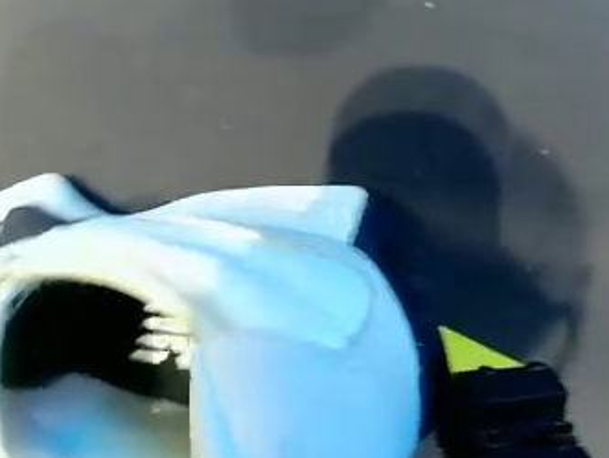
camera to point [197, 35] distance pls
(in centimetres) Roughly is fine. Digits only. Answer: 16
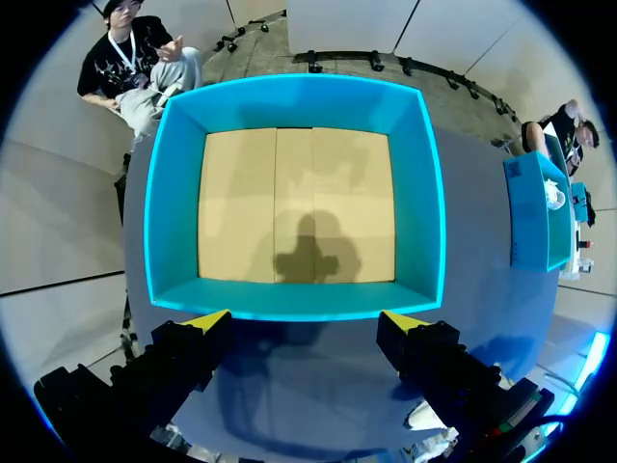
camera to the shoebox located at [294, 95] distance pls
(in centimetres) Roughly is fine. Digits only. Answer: 25
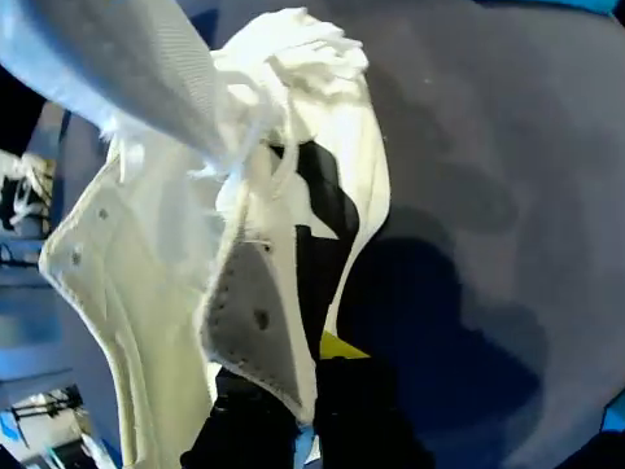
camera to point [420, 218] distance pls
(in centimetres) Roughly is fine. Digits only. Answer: 16
